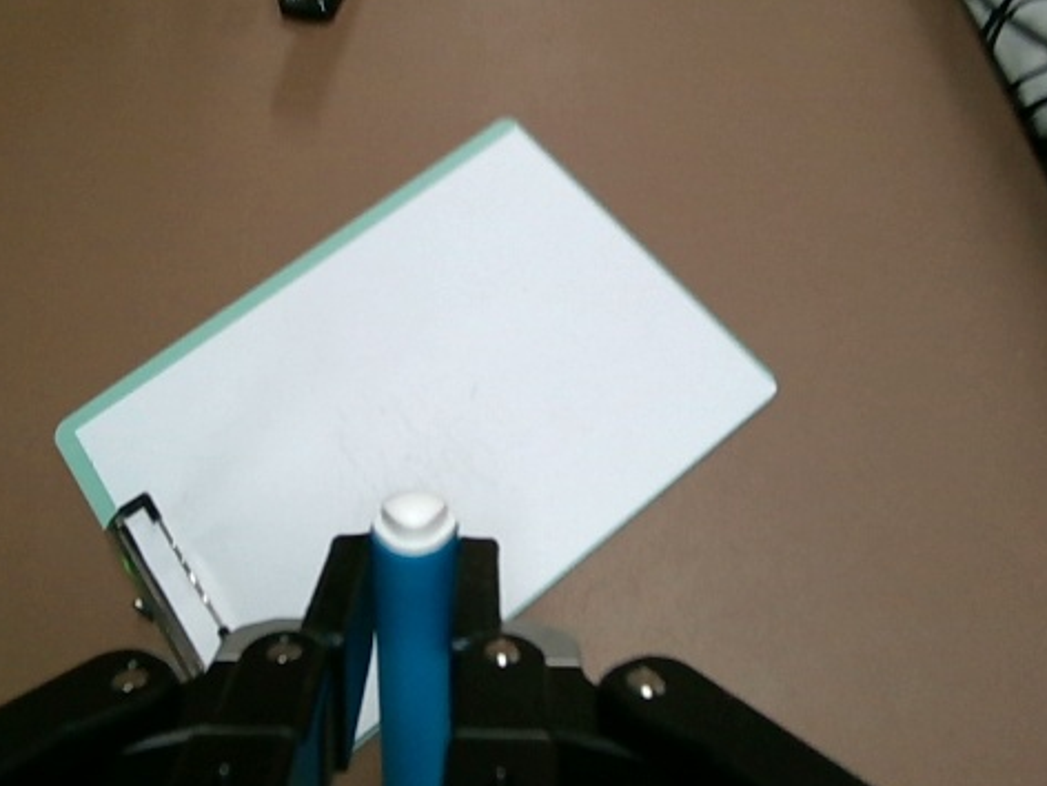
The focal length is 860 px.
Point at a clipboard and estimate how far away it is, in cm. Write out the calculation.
Location: (478, 345)
Opposite edges: (153, 610), (658, 263)
Apparent span = sqrt((658 - 153)^2 + (610 - 263)^2) = 613 px
Physical span ≈ 30.6 cm
Depth = focal length * physical span / apparent span = 860 * 30.6 / 613 = 42.9 cm
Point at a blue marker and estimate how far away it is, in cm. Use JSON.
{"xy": [413, 531], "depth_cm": 14.7}
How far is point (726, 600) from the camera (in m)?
0.39
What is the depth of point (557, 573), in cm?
39.9
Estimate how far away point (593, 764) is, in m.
0.11
